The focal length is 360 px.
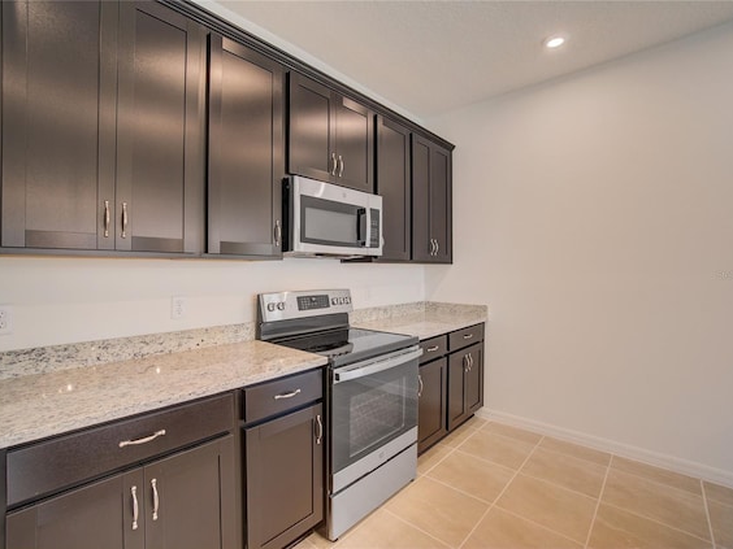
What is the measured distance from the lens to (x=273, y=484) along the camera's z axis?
1513 mm

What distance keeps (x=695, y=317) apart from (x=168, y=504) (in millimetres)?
3102

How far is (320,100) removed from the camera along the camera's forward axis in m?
2.13

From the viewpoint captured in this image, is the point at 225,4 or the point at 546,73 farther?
the point at 546,73

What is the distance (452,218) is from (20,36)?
3.07 metres

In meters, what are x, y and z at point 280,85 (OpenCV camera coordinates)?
(-0.47, -1.03, 1.90)

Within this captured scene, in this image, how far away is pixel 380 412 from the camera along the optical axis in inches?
79.6

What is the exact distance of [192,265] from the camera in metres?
1.86

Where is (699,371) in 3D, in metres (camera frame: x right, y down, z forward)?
(2.13, 0.63, 2.42)

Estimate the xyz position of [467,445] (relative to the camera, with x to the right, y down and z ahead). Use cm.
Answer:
(76, 131, 275)

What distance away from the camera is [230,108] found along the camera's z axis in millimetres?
1671

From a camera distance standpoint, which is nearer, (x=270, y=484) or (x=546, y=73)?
(x=270, y=484)

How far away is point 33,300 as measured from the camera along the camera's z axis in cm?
135

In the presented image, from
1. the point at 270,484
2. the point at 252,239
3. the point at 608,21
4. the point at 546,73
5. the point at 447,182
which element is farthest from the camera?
the point at 447,182

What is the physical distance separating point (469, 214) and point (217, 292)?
2.37 meters

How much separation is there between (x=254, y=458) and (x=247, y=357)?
0.45m

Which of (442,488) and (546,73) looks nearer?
(442,488)

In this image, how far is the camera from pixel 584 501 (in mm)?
2126

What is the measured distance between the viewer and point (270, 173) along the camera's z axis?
6.10 ft

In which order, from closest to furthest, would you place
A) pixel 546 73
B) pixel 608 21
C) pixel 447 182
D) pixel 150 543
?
1. pixel 150 543
2. pixel 608 21
3. pixel 546 73
4. pixel 447 182

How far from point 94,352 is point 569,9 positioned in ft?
9.90

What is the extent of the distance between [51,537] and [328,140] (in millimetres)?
2104

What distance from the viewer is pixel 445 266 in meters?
3.52
